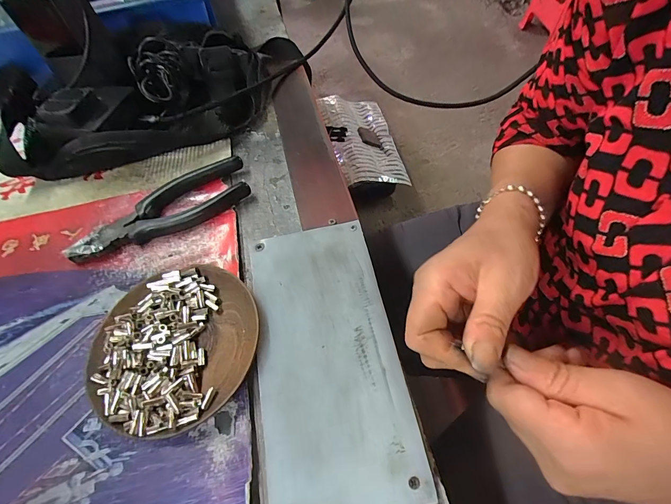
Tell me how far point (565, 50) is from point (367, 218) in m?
0.838

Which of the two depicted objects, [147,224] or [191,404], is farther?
[147,224]

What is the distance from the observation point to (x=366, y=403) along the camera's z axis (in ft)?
0.709

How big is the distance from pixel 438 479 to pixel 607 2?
0.297 meters

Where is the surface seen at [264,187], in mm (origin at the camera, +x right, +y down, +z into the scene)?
(-69, -63, 334)

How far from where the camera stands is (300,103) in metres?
0.396

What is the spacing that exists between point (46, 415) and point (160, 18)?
16.85 inches

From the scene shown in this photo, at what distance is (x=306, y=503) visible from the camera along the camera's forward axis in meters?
0.190

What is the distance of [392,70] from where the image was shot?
1.505 metres

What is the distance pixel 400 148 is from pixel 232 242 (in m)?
1.051

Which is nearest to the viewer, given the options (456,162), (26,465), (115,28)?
(26,465)

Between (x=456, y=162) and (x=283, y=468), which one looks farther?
(x=456, y=162)

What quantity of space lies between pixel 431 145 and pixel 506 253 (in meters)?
1.145

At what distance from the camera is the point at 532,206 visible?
0.813 feet

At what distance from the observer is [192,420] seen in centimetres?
20.9

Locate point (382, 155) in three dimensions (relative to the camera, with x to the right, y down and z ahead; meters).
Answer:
(0.157, -0.320, 1.138)

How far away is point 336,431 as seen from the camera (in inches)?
8.21

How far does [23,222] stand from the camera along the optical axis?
0.327 meters

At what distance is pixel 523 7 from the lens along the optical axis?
1.737 metres

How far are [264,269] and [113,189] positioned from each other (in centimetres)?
19.6

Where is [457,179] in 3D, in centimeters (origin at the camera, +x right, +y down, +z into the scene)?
(41.0, -24.4, 115.9)

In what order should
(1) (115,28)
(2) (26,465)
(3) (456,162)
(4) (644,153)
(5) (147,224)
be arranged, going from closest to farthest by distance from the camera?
(4) (644,153)
(2) (26,465)
(5) (147,224)
(1) (115,28)
(3) (456,162)

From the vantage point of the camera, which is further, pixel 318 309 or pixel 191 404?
pixel 318 309
